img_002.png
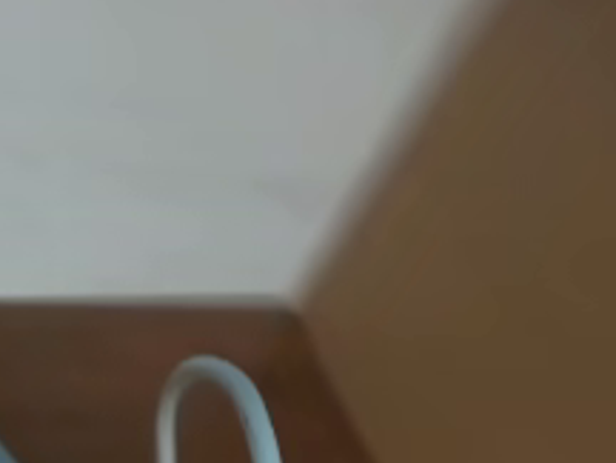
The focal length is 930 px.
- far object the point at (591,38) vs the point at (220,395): the point at (220,395)
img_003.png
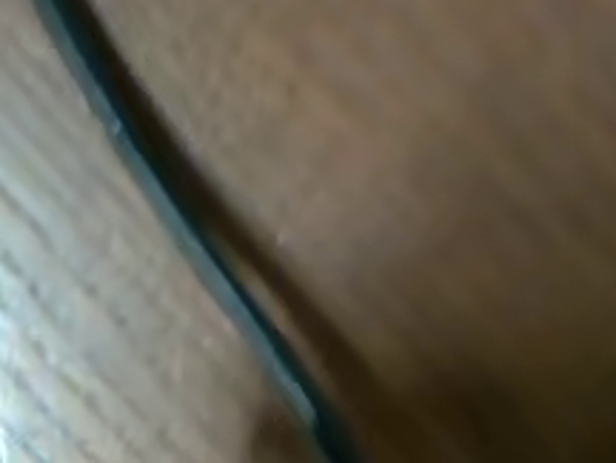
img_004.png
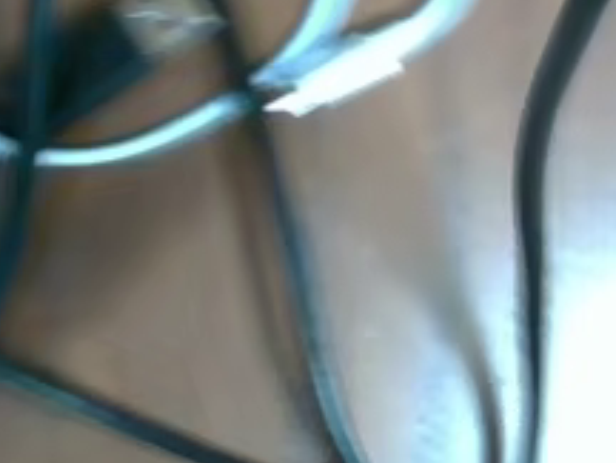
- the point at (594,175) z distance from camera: 7 inches
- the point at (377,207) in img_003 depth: 5 inches
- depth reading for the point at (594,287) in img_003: 5 inches
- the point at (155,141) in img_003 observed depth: 5 inches
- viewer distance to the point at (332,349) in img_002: 30 inches
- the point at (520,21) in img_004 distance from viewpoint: 7 inches
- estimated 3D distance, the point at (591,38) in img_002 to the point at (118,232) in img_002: 13 inches
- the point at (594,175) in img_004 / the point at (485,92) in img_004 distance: 1 inch
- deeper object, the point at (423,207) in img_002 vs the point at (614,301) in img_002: the point at (423,207) in img_002
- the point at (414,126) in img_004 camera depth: 7 inches
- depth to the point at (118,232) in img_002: 26 inches
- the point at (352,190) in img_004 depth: 7 inches
